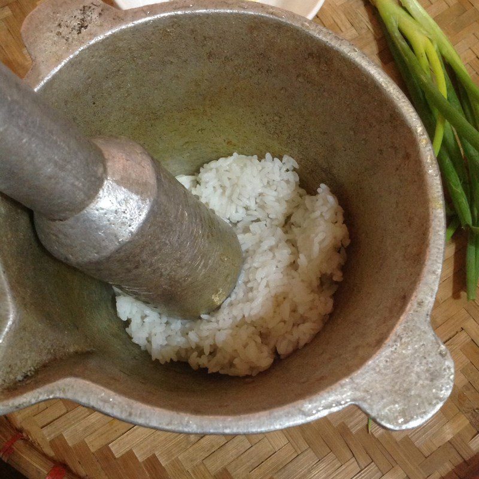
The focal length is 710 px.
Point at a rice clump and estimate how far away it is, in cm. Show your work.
Pixel: (267, 275)
Endpoints: (195, 369), (297, 166)
Apparent size = sqrt((297 - 195)^2 + (369 - 166)^2) = 227 px
Actual size: about 9.3 cm
Distance = focal length * actual size / apparent size = 710 * 9.3 / 227 = 29.1 cm
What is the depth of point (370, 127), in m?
0.256
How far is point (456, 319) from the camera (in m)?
0.309
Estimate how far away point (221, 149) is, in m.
0.312
